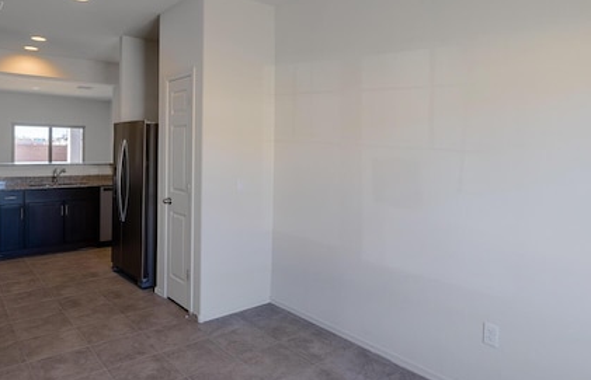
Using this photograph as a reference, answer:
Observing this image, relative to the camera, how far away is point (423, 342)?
289 cm

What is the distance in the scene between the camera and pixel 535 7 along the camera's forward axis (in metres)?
2.32

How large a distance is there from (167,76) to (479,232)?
2938 mm

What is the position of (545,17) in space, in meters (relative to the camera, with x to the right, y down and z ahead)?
(1.27, -0.89, 2.29)

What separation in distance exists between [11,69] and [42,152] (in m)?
1.57

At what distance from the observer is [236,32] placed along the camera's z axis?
365cm

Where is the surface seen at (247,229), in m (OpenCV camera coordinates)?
(-0.44, 0.35, 3.86)

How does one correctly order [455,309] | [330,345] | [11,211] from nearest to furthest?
[455,309]
[330,345]
[11,211]

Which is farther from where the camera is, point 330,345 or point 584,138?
point 330,345

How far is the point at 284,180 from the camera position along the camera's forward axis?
3.88 meters

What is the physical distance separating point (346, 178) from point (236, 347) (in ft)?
4.93

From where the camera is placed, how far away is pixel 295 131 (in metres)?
3.74

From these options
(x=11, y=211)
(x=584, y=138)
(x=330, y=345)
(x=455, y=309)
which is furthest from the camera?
(x=11, y=211)

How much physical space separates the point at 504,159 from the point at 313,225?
5.25ft

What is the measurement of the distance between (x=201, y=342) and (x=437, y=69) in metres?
2.53

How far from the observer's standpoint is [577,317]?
2.23m

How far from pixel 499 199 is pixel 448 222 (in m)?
0.33

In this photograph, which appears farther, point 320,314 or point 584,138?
point 320,314

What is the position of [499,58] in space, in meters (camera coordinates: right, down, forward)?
(1.12, -0.74, 2.47)

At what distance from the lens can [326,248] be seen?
139 inches

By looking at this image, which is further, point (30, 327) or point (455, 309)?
point (30, 327)

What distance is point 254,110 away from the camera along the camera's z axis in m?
3.82

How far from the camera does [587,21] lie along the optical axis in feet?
7.11
